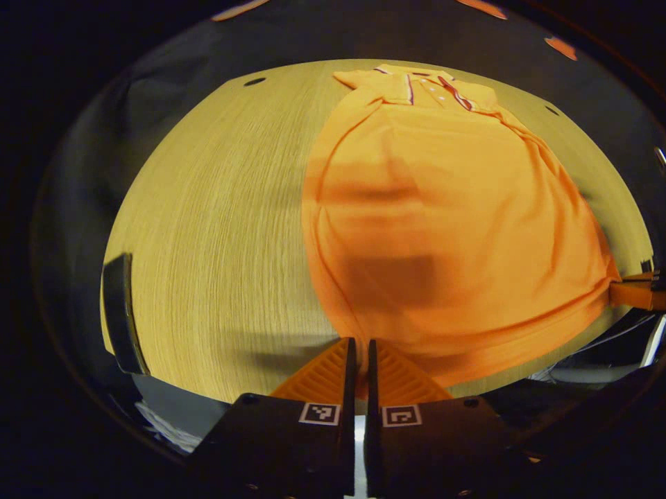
Estimate the distance from the camera to the point at x=204, y=360.
A. 30.1 cm
B. 15.1 cm
C. 7.6 cm
B
Estimate the distance from the camera to the point at x=416, y=360.
A. 108.9 cm
B. 54.2 cm
C. 26.9 cm
D. 13.4 cm
D
Estimate the distance from the camera to the point at x=251, y=340.
A. 25.5 cm
B. 41.7 cm
C. 9.5 cm
D. 15.5 cm
D
Estimate the distance from the camera to the point at x=338, y=243.
A. 8.2 cm
B. 17.3 cm
B
